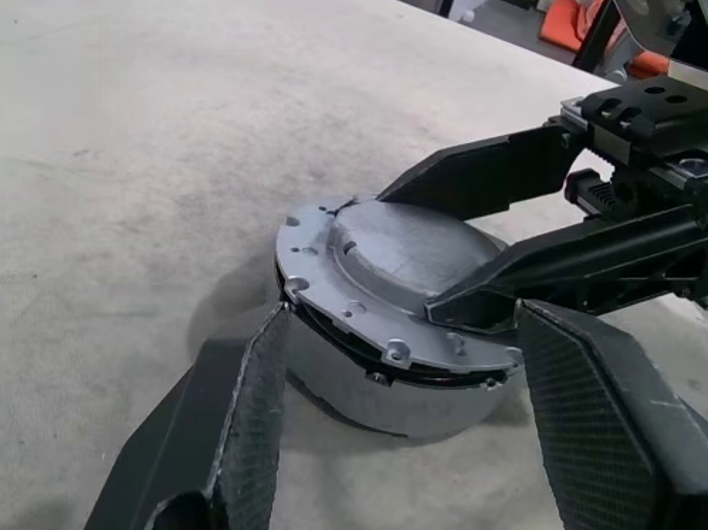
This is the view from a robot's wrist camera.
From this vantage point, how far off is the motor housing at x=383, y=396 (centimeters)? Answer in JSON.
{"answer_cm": 14.6}
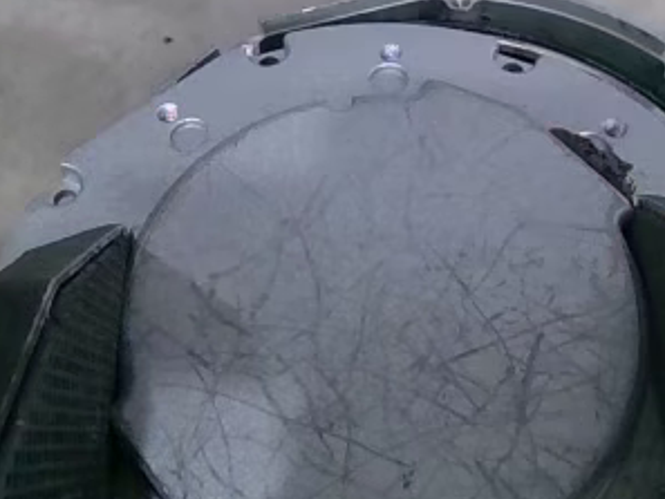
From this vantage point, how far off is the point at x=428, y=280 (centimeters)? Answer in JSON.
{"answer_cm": 9.4}
